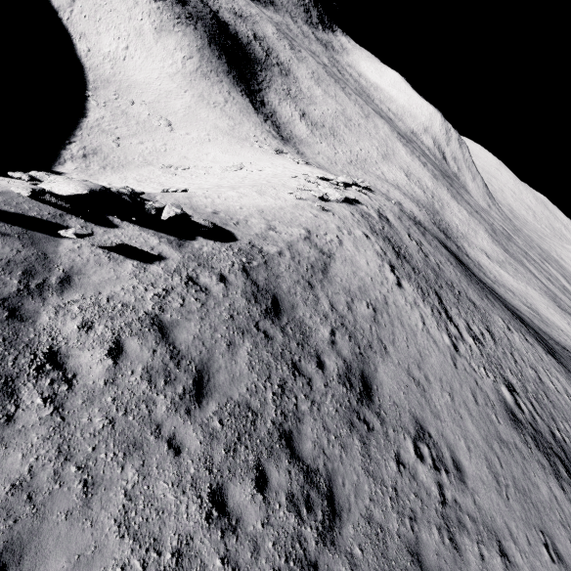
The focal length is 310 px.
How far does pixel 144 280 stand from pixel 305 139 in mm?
77866

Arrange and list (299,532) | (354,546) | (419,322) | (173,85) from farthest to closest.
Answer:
(173,85) → (419,322) → (354,546) → (299,532)

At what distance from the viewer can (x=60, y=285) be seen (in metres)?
7.59

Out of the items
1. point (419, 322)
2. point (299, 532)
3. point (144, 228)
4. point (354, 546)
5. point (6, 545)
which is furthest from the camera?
point (419, 322)

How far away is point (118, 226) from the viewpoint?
33.9 ft

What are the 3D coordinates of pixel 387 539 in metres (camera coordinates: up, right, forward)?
(-6.01, 2.43, 7.22)

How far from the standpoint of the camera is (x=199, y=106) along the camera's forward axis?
58.7 m

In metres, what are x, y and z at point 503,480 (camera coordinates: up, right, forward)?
(-7.28, 8.13, 11.31)

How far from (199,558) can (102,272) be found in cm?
680

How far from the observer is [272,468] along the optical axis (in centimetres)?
684

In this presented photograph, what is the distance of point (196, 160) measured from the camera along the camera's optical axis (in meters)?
45.1

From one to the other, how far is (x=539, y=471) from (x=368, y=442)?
10368 mm

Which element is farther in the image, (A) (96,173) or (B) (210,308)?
(A) (96,173)

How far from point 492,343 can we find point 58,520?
24.0 m

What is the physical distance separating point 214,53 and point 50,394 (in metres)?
81.6

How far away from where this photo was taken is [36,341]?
6275 mm

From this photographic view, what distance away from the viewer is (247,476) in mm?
6454

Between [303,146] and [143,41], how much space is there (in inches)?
1406

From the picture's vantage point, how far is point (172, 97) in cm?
5782

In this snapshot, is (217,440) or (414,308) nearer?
(217,440)

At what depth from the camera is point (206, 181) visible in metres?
34.3

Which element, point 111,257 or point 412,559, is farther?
point 111,257

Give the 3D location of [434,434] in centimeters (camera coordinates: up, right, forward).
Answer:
(-529, 530, 1084)
